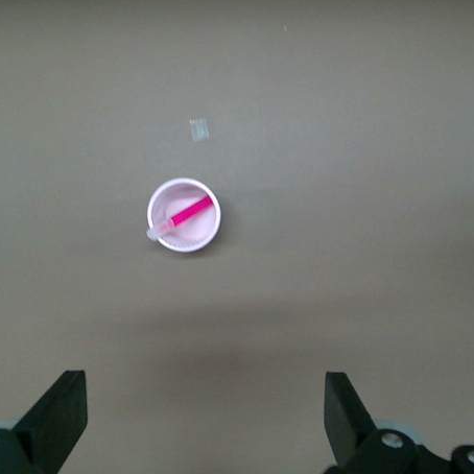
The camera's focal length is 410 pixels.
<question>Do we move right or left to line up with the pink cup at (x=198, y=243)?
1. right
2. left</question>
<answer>2.</answer>
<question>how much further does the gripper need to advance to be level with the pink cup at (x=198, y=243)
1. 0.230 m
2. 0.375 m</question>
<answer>2.</answer>
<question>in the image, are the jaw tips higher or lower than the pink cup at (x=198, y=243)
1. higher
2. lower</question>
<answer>2.</answer>
